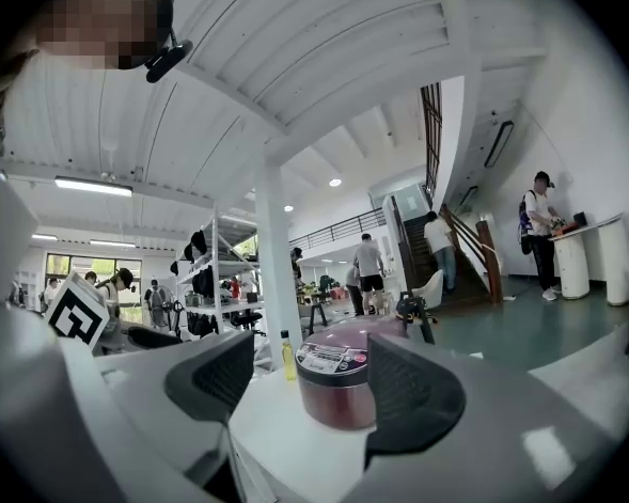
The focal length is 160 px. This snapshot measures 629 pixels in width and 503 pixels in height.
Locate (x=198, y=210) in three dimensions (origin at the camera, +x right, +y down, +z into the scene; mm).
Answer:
(-2380, -847, 2799)

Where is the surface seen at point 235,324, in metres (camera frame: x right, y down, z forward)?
(-1.420, 1.310, 2.551)

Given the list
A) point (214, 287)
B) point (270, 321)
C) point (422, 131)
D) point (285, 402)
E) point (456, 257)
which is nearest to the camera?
point (285, 402)

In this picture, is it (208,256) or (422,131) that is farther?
(422,131)

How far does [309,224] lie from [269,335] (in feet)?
22.567

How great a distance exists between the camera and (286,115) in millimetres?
1428

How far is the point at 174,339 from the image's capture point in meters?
0.197

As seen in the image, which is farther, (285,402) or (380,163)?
(380,163)

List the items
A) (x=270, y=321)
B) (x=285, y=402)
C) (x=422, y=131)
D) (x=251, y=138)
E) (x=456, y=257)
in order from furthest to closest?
(x=422, y=131), (x=456, y=257), (x=251, y=138), (x=270, y=321), (x=285, y=402)

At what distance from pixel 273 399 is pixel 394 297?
10.832ft

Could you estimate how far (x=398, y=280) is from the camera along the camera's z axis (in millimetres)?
2823

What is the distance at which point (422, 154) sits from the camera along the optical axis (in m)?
5.259

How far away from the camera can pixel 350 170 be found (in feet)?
22.522

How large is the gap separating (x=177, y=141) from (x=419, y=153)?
7.602m

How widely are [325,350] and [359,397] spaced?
0.405 ft

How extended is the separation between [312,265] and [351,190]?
3.870m

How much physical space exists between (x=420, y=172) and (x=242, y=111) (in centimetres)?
686.7

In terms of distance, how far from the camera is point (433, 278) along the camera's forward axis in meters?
1.244

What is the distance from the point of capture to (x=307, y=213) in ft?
26.163

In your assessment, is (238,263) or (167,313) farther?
(167,313)

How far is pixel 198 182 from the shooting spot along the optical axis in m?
2.056

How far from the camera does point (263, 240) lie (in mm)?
1544

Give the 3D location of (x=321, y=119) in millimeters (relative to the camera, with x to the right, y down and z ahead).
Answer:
(80, -1285, 1304)
